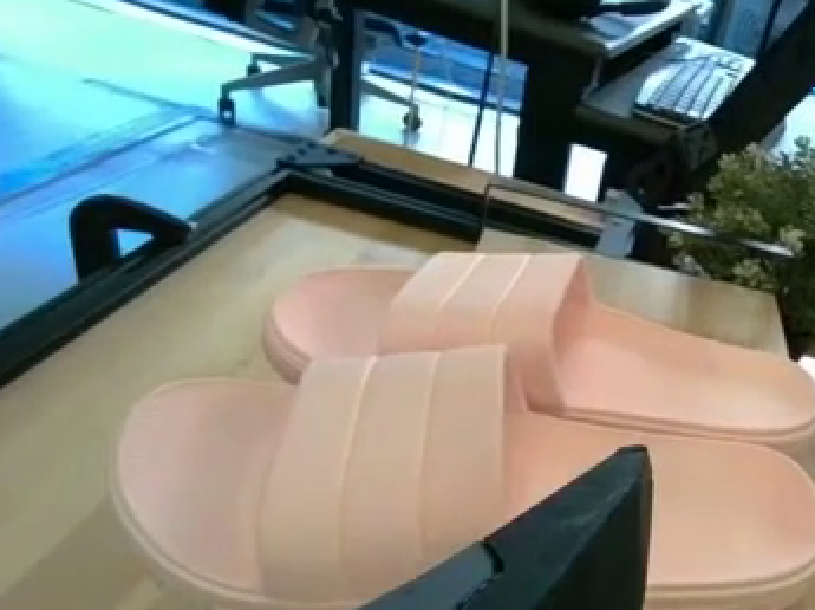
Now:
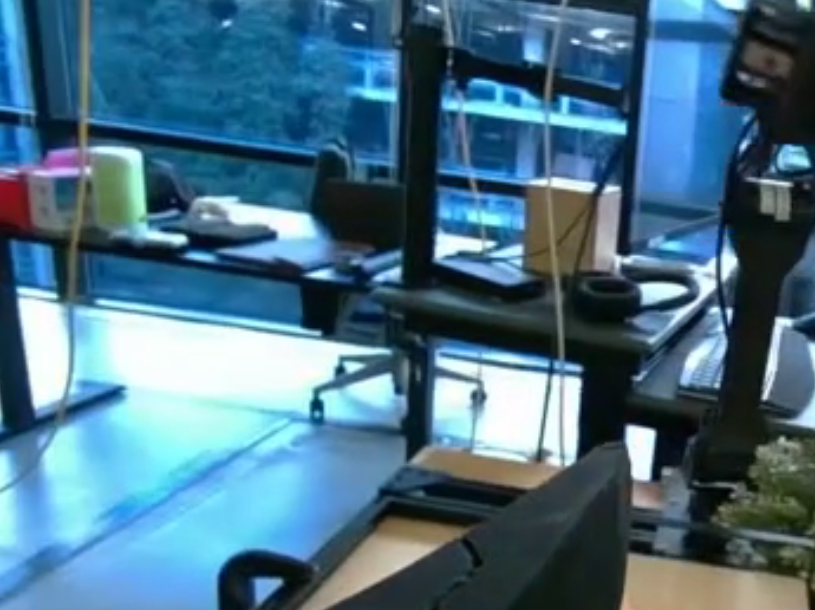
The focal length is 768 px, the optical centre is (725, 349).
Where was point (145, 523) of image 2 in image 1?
[30, 202]
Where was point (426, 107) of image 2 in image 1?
out of view
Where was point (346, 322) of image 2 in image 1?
[257, 10]
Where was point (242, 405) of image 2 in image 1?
[137, 92]
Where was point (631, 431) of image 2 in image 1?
[578, 151]
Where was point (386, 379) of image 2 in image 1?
[306, 86]
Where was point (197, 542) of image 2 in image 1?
hidden
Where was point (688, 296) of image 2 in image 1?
[656, 4]
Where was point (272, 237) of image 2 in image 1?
out of view
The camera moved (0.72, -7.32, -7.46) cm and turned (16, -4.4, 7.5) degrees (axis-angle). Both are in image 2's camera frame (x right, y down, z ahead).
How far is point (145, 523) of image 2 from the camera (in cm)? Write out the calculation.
Same point in image 1: (30, 202)
Lens distortion: too large to triangulate
Estimated depth ≈ 212.8 cm
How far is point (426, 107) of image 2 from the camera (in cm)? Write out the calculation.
Same point in image 1: out of view, so can't triangulate
Estimated depth ≈ 110.3 cm
